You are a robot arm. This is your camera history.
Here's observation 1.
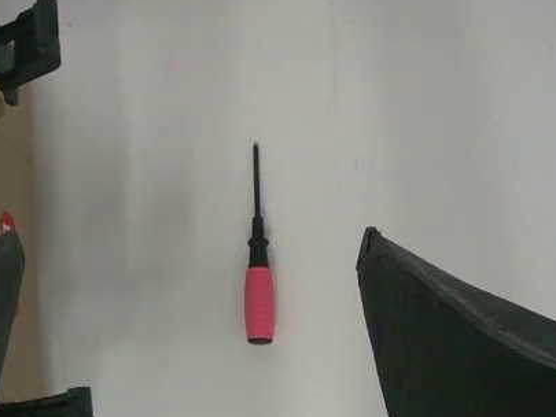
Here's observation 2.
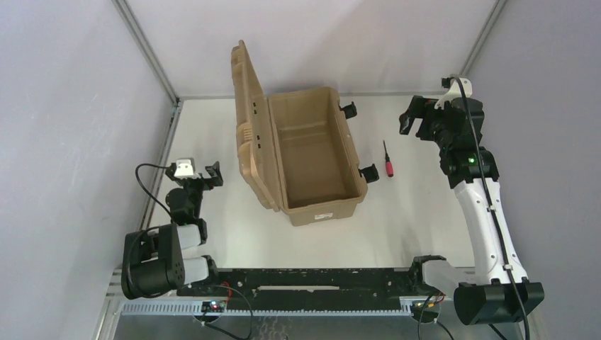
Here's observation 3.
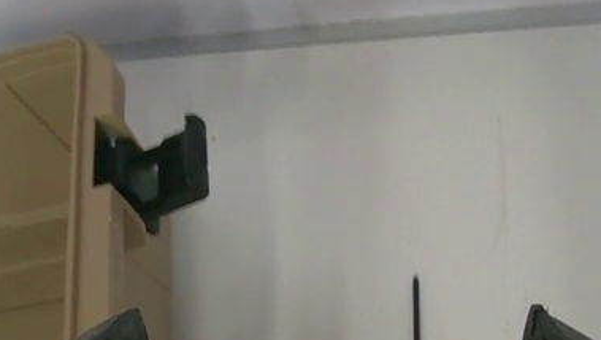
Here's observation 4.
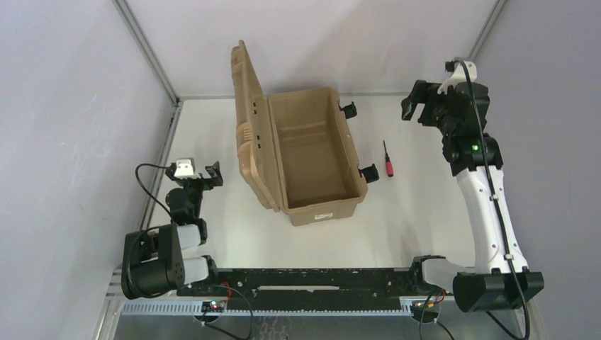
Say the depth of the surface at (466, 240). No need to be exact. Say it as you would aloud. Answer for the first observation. Forty-six centimetres
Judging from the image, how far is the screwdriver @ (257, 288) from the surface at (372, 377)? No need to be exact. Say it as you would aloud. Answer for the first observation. Ten centimetres
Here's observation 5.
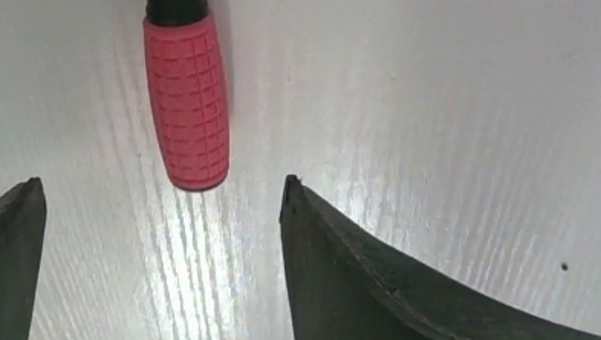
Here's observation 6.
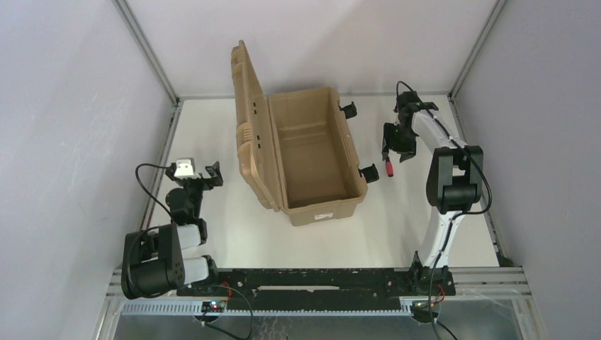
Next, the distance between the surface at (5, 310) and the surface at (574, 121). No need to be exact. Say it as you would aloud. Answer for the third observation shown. Forty-nine centimetres
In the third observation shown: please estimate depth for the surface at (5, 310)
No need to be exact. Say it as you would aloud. Fifty-seven centimetres
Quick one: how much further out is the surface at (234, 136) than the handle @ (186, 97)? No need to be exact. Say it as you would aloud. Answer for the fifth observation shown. Four centimetres
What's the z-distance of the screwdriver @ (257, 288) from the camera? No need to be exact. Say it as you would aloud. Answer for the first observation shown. Forty-four centimetres
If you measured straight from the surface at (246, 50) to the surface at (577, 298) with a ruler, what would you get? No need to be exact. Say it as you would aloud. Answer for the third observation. Thirty-seven centimetres
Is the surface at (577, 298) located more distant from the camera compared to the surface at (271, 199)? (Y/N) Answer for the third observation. N
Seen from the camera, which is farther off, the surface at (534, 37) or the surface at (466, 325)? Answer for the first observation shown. The surface at (534, 37)
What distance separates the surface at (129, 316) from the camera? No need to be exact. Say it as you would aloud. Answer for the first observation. Forty-six centimetres
